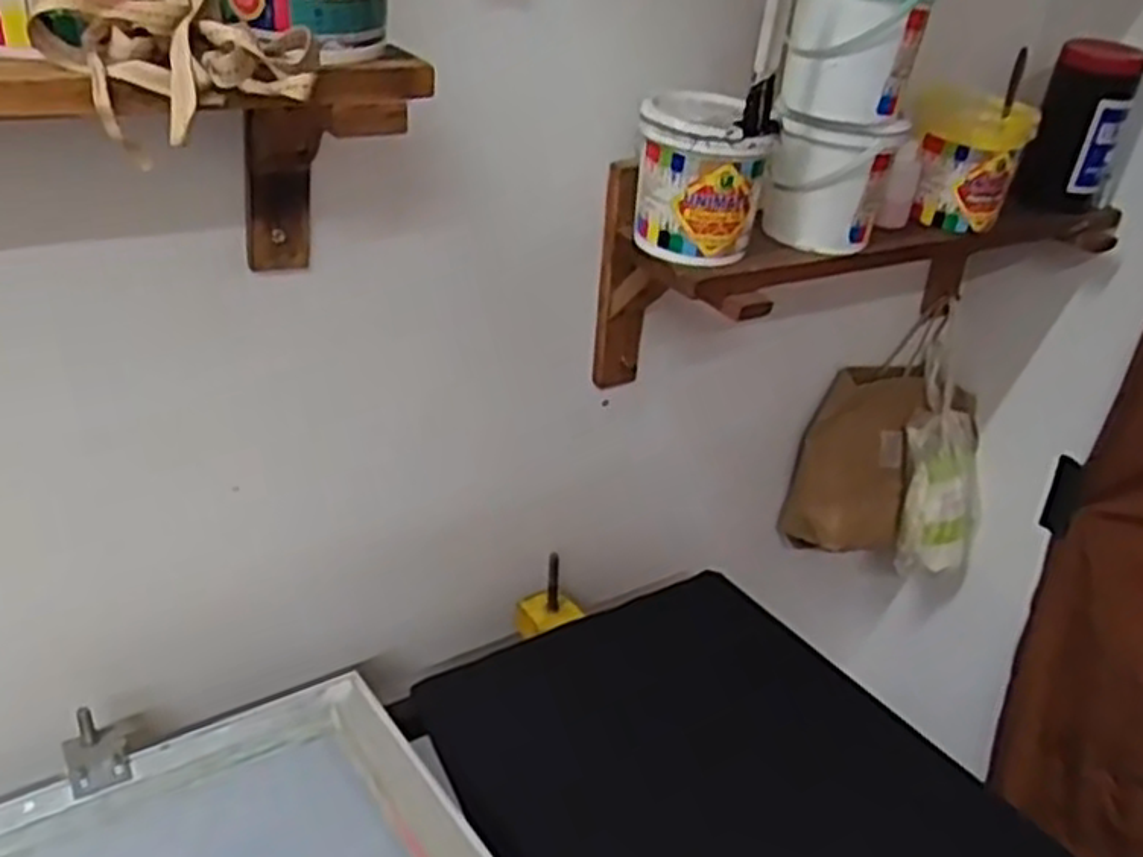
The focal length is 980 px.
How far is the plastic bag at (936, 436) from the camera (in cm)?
138.2
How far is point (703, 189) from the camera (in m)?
0.834
